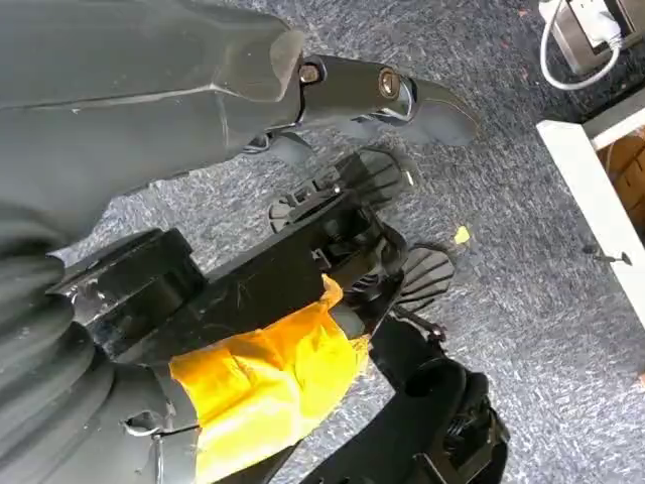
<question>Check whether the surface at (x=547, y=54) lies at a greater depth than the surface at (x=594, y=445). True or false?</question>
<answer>false</answer>
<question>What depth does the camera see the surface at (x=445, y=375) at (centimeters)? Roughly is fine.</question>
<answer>38 cm</answer>
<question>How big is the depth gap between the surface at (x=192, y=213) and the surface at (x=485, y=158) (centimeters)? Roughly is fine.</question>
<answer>14 cm</answer>
